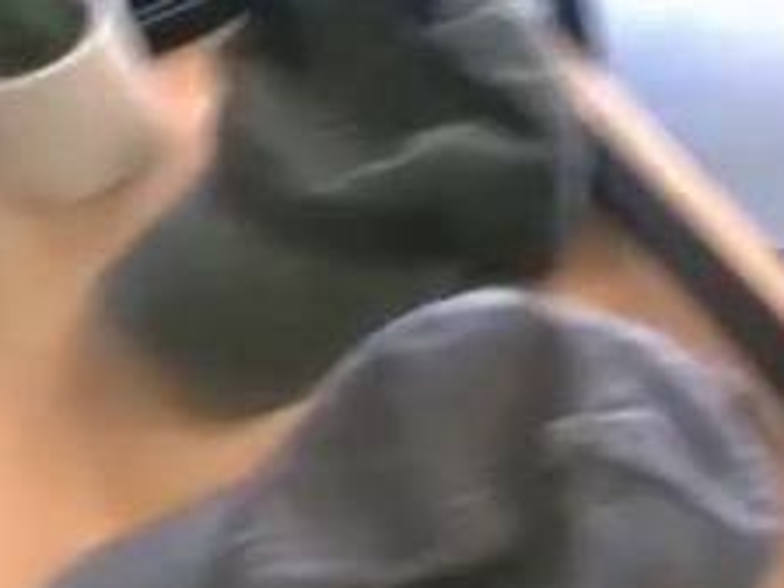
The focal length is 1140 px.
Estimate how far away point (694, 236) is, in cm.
50.5
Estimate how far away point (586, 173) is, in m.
0.540
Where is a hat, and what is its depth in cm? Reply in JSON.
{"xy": [383, 197], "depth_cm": 49.0}
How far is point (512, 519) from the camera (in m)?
0.360
